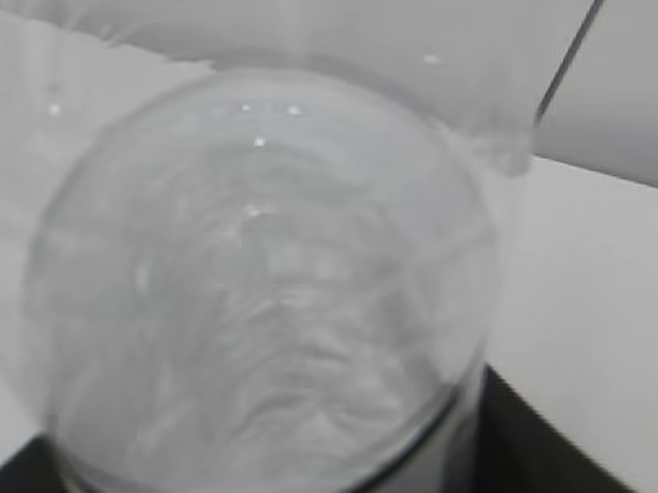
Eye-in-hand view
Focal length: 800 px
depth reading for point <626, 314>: 30.3 centimetres.
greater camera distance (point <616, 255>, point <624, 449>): Point <616, 255>.
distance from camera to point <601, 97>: 33.6 centimetres.
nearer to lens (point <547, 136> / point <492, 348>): Point <492, 348>.
